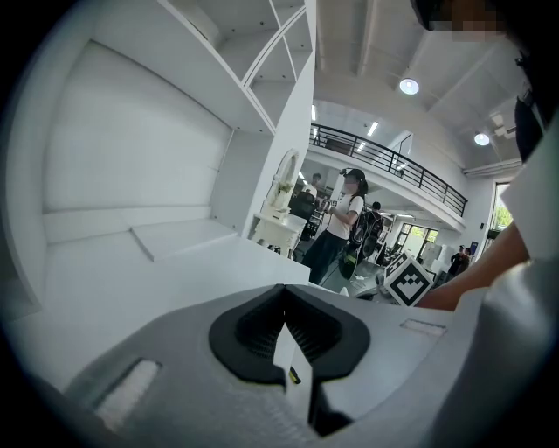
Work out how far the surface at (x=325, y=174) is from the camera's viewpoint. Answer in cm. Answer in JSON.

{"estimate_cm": 457.6}

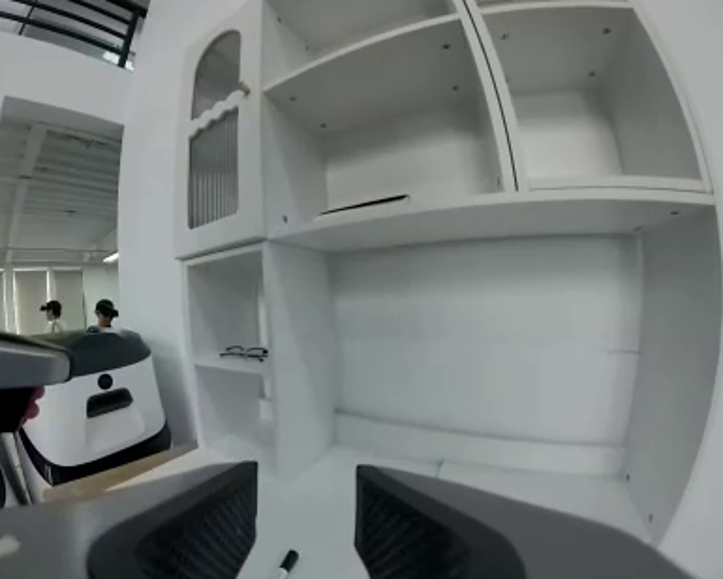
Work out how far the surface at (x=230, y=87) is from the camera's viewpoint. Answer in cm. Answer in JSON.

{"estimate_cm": 55.6}

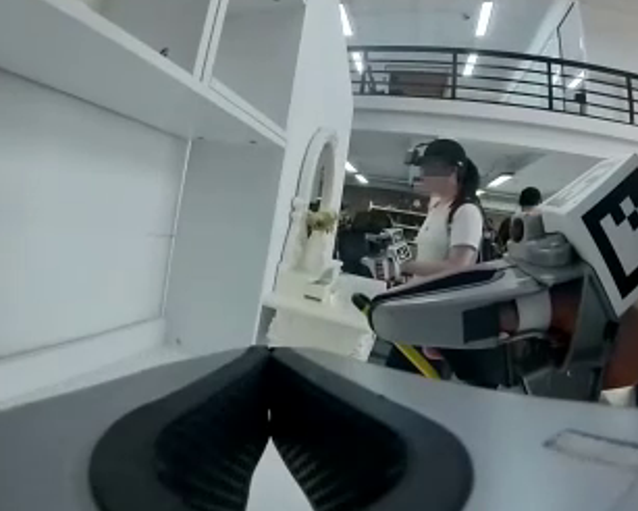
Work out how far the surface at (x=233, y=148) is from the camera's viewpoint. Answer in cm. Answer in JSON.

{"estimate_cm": 61.7}

